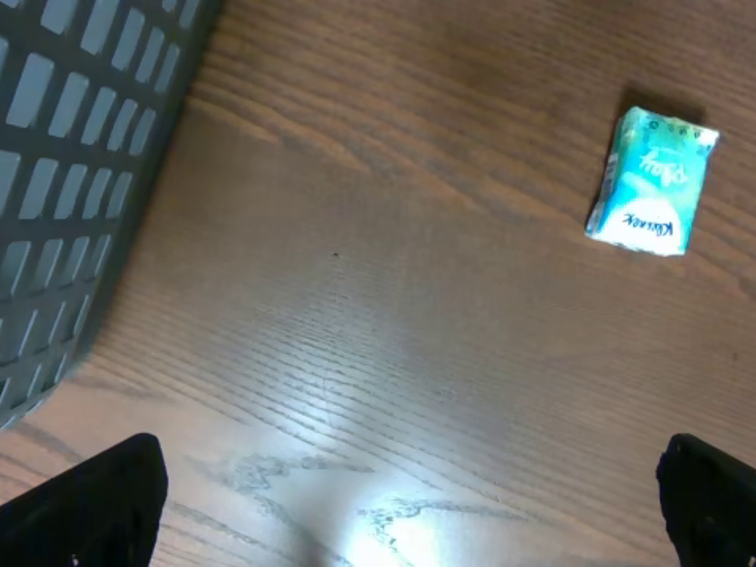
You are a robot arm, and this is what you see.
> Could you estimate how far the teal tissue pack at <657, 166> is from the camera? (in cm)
I'd estimate 28.2 cm.
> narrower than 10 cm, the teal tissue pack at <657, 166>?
Yes
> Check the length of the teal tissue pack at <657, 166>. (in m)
My estimate is 0.075 m.
